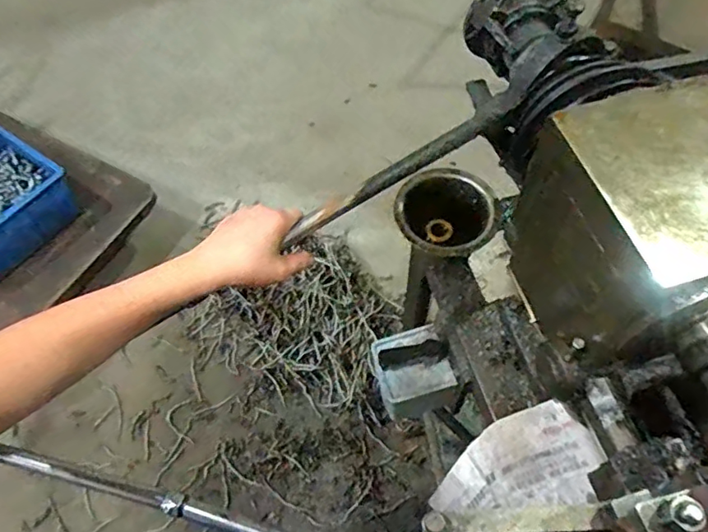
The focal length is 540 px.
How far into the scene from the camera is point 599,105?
45.8 centimetres

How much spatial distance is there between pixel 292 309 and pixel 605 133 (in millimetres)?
1038

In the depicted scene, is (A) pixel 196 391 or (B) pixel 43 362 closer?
(B) pixel 43 362

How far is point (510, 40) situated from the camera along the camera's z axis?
591mm

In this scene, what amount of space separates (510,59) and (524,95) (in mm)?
74

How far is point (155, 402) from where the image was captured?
1.373 m

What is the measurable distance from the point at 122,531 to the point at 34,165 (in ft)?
3.092

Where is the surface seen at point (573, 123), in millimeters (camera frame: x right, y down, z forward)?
(180, -117, 447)

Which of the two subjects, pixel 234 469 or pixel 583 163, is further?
pixel 234 469

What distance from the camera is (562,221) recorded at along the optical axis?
0.479 metres

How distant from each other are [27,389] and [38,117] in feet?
7.209

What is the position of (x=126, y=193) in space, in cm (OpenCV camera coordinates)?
(-61.5, -19.4, 144.7)

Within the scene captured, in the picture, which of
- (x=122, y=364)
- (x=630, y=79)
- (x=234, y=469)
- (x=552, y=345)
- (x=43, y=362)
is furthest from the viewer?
(x=122, y=364)

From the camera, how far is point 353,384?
135.2 cm

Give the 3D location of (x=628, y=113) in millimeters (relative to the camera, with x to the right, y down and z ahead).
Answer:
(227, -126, 452)

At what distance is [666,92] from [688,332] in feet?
0.651

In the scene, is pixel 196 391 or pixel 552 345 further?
pixel 196 391

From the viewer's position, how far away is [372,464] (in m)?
1.288

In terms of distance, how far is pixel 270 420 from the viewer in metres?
1.343

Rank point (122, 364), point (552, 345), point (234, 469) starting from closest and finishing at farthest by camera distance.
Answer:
1. point (552, 345)
2. point (234, 469)
3. point (122, 364)

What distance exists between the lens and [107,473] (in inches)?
50.14

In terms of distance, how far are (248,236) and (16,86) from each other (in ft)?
7.368

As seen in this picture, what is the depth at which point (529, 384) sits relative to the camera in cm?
64.9
